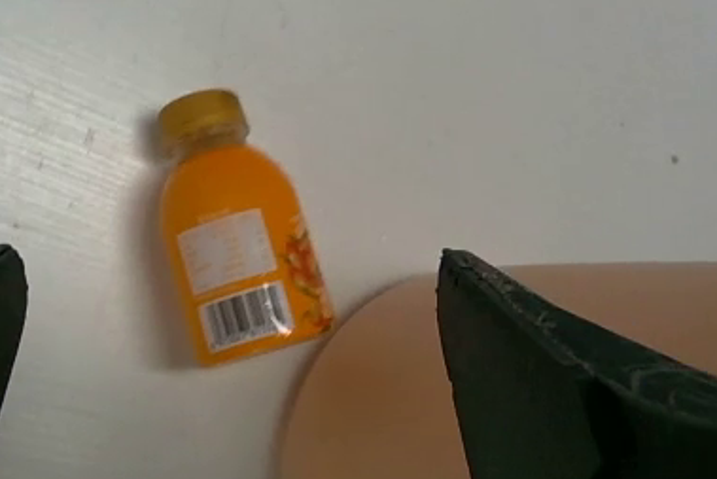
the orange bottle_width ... 5.9 cm
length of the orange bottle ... 11.5 cm
